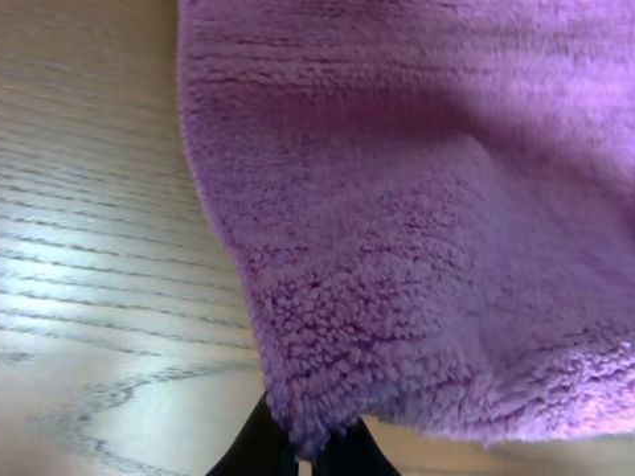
How far from point x=508, y=118 is point x=544, y=442 in centimetres?
21.7
How far off is point x=12, y=415 from whoever took this picture in centimetres?
16.4
Looking at this photo, what's the depth of point x=544, y=442 in centimetres?
27.9
Range to point x=508, y=118 in centimetres?
17.8
Tell me the distance from the camera to point x=388, y=94. Answer in centimetres.
16.0
Roughly how far is point x=388, y=94 from point x=13, y=247 in the actual scene in centimetres?
14.5
the depth at point x=24, y=382 in centimetres?
16.1
Tell me the distance from the viewpoint to point x=246, y=94. Answer in centimetres.
14.8
